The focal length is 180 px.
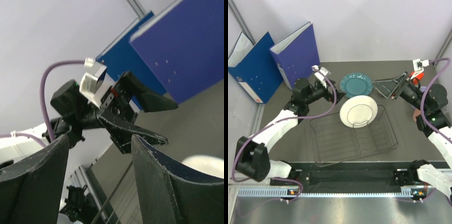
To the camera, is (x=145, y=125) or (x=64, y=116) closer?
(x=64, y=116)

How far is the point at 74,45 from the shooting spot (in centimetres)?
78.1

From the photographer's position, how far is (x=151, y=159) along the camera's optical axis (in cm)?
9.4

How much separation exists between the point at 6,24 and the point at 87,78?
58.7 cm

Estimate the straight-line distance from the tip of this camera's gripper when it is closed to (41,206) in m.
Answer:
0.075

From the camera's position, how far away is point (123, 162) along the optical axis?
726 millimetres

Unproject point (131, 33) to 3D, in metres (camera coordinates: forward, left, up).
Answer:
(0.712, -0.075, 0.305)

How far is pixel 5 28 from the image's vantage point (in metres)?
0.676

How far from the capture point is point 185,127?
0.633 m

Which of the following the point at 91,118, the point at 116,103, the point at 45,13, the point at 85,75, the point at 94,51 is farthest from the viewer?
the point at 94,51

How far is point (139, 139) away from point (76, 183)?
2.627ft

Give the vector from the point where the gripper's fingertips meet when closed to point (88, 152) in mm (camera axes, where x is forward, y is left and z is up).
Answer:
(786, 112, -189)

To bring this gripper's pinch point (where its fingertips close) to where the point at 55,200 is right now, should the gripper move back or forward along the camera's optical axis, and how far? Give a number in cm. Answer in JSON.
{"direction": "back", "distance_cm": 4.5}

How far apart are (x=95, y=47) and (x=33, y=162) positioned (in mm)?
794

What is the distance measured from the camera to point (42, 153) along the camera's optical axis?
10.0 cm

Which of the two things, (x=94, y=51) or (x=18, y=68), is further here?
(x=94, y=51)

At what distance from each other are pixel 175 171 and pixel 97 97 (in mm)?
261

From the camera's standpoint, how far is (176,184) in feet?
0.203

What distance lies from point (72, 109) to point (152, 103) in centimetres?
16.8

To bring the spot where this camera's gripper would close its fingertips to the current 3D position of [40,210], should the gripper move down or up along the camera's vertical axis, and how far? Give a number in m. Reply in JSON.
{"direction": "down", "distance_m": 0.022}

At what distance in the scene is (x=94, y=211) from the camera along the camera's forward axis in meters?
0.624

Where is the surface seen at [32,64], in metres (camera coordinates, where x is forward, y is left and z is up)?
(0.739, 0.330, 0.197)

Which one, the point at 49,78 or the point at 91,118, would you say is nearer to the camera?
the point at 91,118

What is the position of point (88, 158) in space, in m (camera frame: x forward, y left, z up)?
(0.942, 0.125, -0.238)

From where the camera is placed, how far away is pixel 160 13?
590mm

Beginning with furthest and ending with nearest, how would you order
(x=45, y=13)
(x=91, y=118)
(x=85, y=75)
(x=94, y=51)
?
(x=94, y=51) > (x=45, y=13) > (x=91, y=118) > (x=85, y=75)

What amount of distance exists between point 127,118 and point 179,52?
365mm
